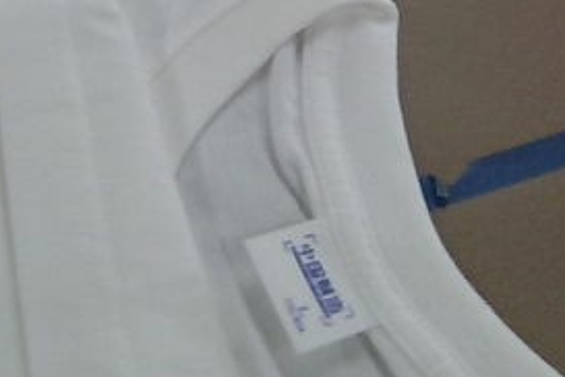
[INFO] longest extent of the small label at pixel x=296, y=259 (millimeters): 30
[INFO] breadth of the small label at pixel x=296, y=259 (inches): 0.8
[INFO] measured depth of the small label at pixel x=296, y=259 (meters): 0.240
